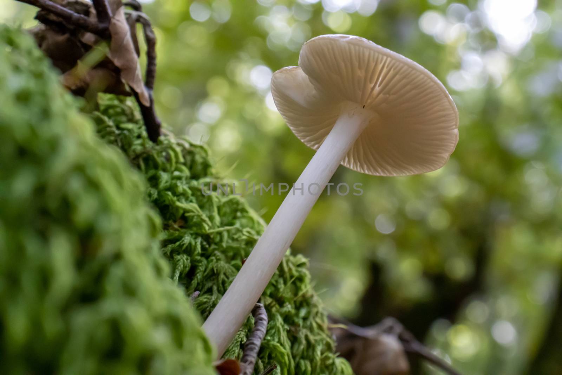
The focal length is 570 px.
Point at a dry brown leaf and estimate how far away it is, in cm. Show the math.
Pixel: (126, 54)
Endpoints: (112, 2), (146, 106)
Span in pixels = √((146 − 112)² + (106 − 2)²) = 109 px
Real span ≈ 3.1 cm
Depth = focal length × real span ÷ span in pixels = 570 × 3.1 ÷ 109 = 16.2 cm
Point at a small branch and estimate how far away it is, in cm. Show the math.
Pixel: (149, 49)
Endpoints: (143, 13), (153, 89)
Span in pixels = √((153 − 143)² + (89 − 13)²) = 77 px
Real span ≈ 2.3 cm
Depth = focal length × real span ÷ span in pixels = 570 × 2.3 ÷ 77 = 17.0 cm
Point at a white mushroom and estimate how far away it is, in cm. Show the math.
Pixel: (350, 134)
Endpoints: (206, 331), (403, 57)
Span in pixels = √((403 − 206)² + (331 − 57)²) = 337 px
Real span ≈ 9.9 cm
Depth = focal length × real span ÷ span in pixels = 570 × 9.9 ÷ 337 = 16.7 cm
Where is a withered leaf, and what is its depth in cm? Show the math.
Pixel: (94, 81)
Endpoints: (60, 77), (126, 86)
Span in pixels = √((126 − 60)² + (86 − 77)²) = 67 px
Real span ≈ 1.9 cm
Depth = focal length × real span ÷ span in pixels = 570 × 1.9 ÷ 67 = 16.2 cm
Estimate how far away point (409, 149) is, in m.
0.183
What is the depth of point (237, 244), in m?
0.172
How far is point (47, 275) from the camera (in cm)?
9.7
